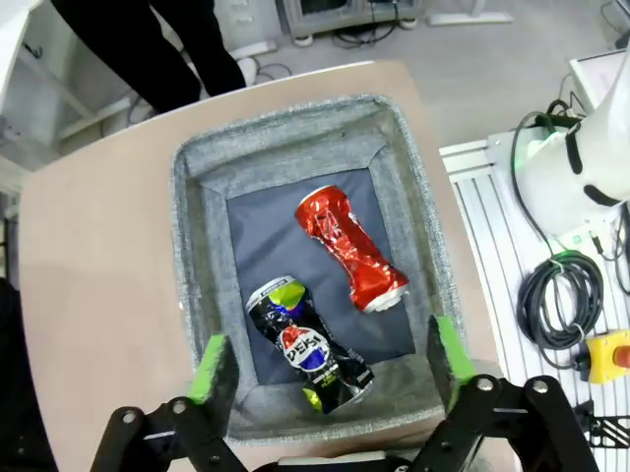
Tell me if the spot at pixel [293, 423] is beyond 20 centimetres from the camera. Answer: yes
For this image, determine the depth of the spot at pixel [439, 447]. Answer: 7.1 centimetres
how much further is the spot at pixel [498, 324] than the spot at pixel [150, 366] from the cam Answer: 11.3 centimetres
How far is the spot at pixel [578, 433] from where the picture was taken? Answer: 6.4 centimetres
